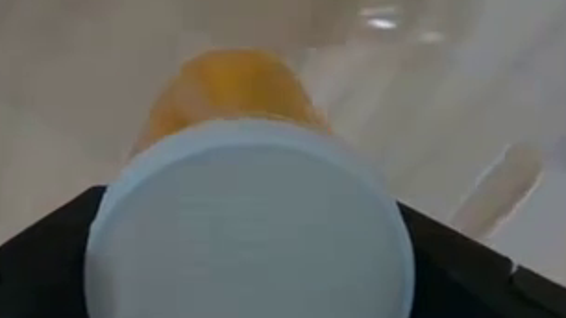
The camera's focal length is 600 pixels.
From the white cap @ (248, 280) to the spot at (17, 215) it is 0.177 m.
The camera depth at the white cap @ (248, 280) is 0.079 m.
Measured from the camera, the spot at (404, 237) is 0.080 m away.
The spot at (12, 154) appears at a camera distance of 0.215 m.
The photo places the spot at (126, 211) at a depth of 0.074 m.
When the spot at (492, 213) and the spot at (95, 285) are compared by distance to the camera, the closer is the spot at (95, 285).
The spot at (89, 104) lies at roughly 0.207 m from the camera.
